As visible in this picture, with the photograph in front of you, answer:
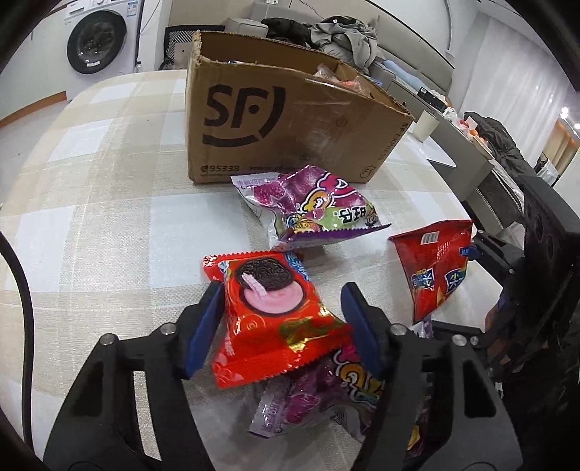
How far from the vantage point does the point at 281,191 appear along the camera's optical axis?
0.188 meters

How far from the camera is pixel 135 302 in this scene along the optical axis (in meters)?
0.145

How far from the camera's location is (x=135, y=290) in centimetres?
15.0

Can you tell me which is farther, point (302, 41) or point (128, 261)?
point (302, 41)

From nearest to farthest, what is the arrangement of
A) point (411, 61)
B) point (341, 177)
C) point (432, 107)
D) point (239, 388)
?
point (239, 388)
point (341, 177)
point (432, 107)
point (411, 61)

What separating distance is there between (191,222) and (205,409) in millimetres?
165

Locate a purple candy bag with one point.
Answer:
(308, 398)

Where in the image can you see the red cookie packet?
[268,312]

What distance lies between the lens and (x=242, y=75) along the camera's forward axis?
0.135m

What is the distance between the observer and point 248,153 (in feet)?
0.666

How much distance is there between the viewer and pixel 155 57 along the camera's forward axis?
52.57 inches

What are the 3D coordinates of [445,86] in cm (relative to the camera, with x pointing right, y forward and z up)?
(290.6, 257.6, 255.3)

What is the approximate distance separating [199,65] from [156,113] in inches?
9.80

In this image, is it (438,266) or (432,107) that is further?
(432,107)

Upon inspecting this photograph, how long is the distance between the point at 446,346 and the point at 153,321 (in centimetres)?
18.5

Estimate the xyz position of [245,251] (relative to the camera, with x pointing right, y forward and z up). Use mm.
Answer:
(-35, 203, -21)

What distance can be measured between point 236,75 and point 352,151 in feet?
0.521

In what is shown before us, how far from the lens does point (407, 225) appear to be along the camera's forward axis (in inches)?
11.72

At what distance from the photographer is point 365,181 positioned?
30.1 centimetres
